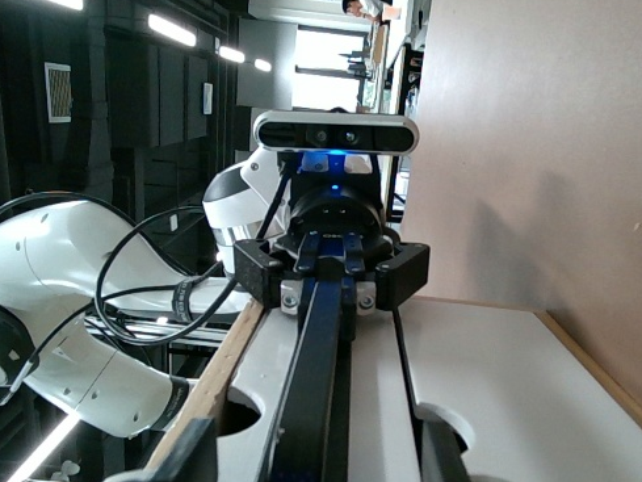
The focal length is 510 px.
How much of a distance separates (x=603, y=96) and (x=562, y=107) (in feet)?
0.203

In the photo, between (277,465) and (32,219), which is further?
(32,219)

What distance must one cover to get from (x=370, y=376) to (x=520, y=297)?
23.3cm

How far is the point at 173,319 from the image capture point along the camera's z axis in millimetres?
540

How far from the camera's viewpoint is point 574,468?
0.171 metres

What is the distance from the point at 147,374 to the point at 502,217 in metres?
0.553

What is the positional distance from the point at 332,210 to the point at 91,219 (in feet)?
1.052

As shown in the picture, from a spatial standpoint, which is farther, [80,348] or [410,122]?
[80,348]

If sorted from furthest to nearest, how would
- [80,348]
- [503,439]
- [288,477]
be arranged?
[80,348]
[503,439]
[288,477]

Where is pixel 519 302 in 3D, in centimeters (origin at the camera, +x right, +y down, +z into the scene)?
(16.4, 5.1, 40.9)

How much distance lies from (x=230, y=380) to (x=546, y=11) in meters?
0.397

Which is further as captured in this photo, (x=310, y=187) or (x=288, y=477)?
(x=310, y=187)

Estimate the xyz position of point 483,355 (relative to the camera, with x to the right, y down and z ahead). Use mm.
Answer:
(83, 58, 253)

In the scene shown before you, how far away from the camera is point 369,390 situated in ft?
0.695

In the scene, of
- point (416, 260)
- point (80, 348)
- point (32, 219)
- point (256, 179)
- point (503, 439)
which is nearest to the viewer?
point (503, 439)

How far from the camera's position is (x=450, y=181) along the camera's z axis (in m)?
0.758

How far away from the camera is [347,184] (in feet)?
1.205

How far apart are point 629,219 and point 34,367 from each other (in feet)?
2.120

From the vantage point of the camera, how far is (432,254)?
0.844 meters

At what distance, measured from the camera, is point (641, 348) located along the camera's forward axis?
234 mm

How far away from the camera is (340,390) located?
0.688ft

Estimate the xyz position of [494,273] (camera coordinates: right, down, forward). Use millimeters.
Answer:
(170, 32, 485)

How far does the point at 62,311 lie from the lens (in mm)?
642
